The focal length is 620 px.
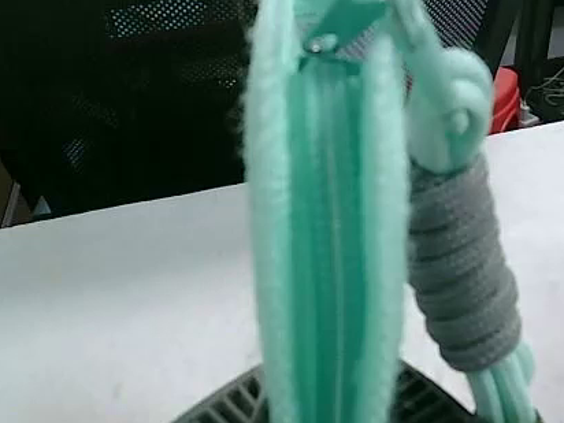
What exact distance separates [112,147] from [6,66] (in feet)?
0.371

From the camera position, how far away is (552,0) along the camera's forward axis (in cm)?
173.3

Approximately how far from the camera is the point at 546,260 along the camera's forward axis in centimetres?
37.7

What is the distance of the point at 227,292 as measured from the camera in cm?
38.2

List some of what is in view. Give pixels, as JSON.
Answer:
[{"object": "mint green fabric zip pouch", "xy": [325, 264]}, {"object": "grey ribbed cord wrap", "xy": [462, 277]}, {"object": "metal slider", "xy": [347, 19]}]

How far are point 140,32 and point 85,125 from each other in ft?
0.414

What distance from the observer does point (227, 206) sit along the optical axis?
1.481 feet

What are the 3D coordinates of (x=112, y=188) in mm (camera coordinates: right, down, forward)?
(-160, -21, 603)

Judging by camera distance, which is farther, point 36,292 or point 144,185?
point 144,185

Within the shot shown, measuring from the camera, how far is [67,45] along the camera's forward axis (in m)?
0.465

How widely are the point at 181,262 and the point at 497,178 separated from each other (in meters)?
0.243

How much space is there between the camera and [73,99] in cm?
52.2

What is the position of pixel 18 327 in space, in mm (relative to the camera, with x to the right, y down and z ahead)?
(-156, 70, 378)

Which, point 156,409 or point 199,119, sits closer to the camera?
point 156,409

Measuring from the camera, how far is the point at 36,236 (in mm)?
447

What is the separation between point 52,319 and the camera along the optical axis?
0.380 meters

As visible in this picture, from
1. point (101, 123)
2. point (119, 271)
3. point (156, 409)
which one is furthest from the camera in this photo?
point (101, 123)

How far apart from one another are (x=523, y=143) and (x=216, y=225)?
0.863ft
